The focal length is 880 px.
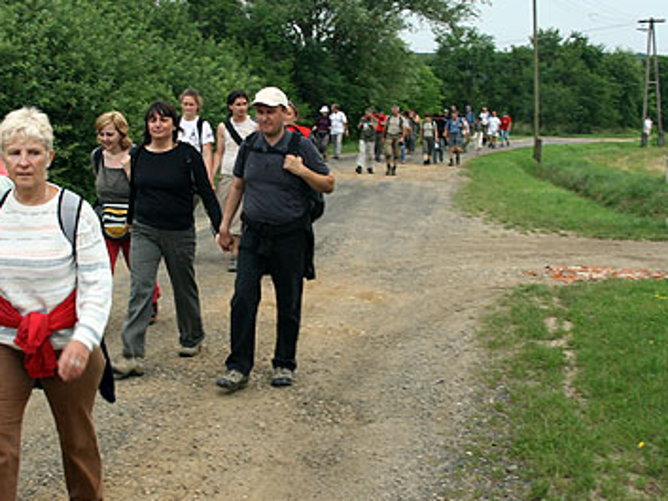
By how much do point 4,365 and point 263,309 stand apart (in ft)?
18.1

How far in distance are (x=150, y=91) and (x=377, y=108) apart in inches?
1090

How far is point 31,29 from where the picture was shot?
14710 millimetres

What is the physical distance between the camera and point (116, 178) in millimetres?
7197

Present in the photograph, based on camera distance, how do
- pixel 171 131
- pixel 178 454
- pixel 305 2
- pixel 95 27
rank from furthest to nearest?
1. pixel 305 2
2. pixel 95 27
3. pixel 171 131
4. pixel 178 454

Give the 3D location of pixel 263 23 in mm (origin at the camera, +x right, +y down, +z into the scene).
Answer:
(-2990, -9695, 36922)

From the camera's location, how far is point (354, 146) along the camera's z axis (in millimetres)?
40364

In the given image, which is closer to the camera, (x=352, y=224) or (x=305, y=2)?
(x=352, y=224)

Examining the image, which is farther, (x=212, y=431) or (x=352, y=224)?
(x=352, y=224)

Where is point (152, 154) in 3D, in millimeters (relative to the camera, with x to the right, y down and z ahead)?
(-1385, -736, 6568)

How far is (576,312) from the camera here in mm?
8845

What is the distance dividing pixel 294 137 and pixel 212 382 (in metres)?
1.94

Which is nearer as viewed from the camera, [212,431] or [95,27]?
[212,431]

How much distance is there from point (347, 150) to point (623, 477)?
3374 centimetres

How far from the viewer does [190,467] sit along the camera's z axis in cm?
506

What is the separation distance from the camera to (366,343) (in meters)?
8.03

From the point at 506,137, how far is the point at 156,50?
1620 inches

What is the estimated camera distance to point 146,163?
6583mm

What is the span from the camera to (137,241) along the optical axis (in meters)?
6.74

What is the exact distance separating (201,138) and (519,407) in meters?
4.10

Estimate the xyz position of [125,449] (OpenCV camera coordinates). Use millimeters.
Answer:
(-1266, 1207, 5281)

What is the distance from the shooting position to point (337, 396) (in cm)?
653

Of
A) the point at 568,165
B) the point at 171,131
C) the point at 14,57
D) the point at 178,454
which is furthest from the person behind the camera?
the point at 568,165
